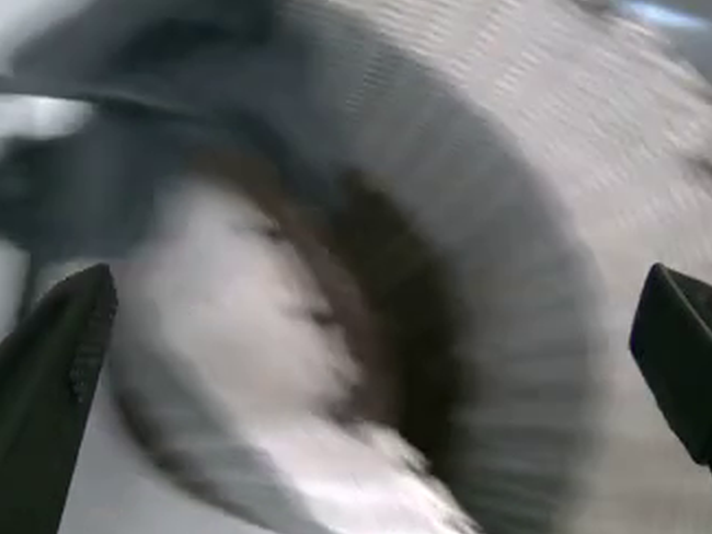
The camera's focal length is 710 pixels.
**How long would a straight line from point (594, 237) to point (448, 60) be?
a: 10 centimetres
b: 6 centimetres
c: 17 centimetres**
c: 17 centimetres

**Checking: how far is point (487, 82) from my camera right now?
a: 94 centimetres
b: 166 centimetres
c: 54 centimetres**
c: 54 centimetres

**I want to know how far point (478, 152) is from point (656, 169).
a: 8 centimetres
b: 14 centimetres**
b: 14 centimetres

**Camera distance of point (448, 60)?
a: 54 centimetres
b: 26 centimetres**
a: 54 centimetres

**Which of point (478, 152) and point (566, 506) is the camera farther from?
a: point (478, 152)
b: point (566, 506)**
a: point (478, 152)

